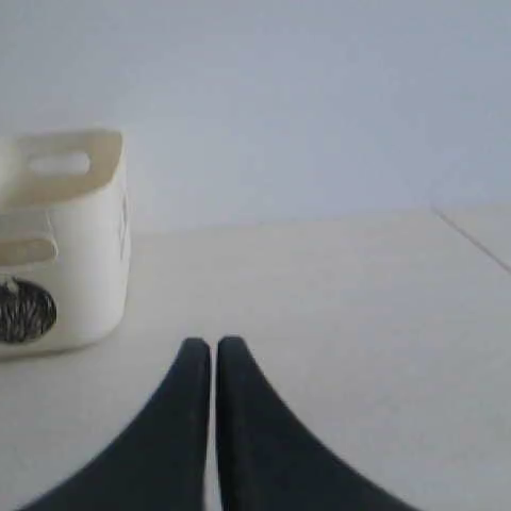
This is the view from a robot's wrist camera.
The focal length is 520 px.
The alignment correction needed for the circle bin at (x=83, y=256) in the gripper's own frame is 11.2cm left and 10.2cm down.
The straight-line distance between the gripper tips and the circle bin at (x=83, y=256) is 34.6cm.
